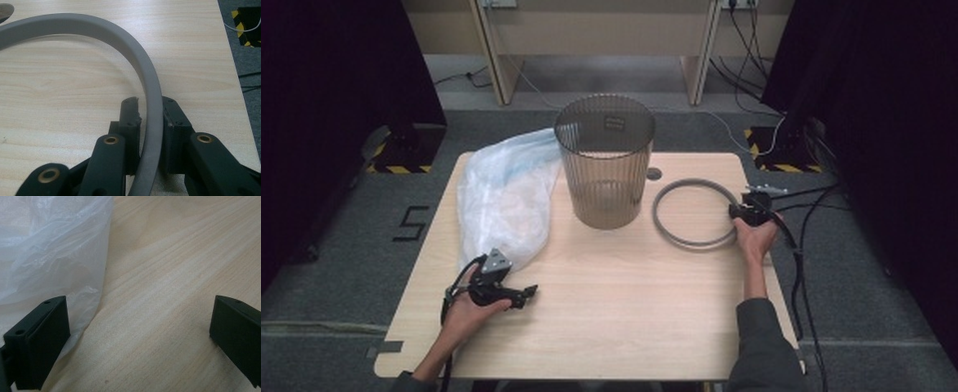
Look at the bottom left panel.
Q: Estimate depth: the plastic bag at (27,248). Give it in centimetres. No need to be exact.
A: 13
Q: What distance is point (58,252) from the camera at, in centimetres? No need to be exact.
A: 13
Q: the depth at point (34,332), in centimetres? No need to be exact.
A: 6
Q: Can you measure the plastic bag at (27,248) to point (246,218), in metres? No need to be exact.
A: 0.18
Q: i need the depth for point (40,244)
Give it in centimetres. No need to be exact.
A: 13
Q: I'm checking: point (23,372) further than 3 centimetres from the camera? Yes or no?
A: yes
